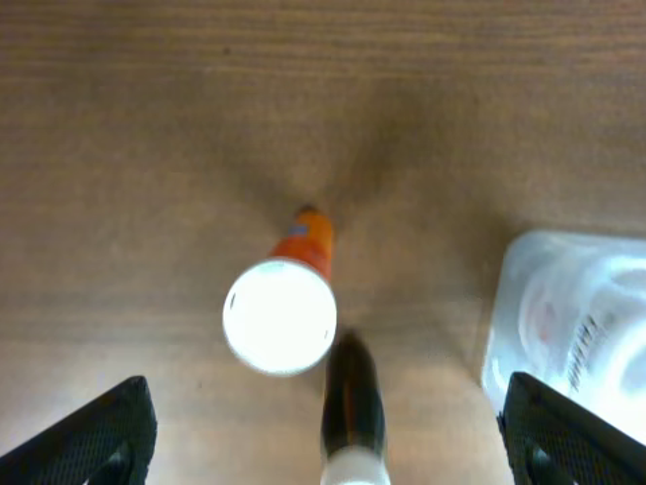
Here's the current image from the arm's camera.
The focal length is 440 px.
Question: Camera-to-pixel <3, 349> range in centimetres?
Answer: ~29.1 cm

Question: Not the pixel distance, the real one: how far is pixel <417, 457> from pixel <505, 340> in centimetres?
Answer: ~10.0 cm

Question: How much distance separates the camera from pixel <345, 173> in centimetres?
Answer: ~25.7 cm

Question: Does pixel <323, 173> fall at a range of less than 50 cm from the camera?
Answer: yes

Question: Give me the depth of pixel <505, 340>. Measure in centimetres.
Answer: ~27.1 cm

Question: Find out if pixel <174, 356> is farther than 50 cm from the camera
Answer: no

Question: Work out how far pixel <362, 373> is from the camera's viewpoint. Measure in centimetres.
Answer: ~24.1 cm

Question: Pixel <417, 457> is less than 18 cm from camera, true?
Answer: no

